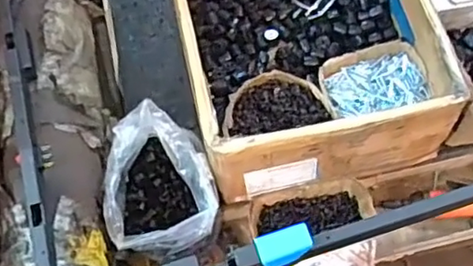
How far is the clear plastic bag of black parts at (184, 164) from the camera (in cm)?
80.2
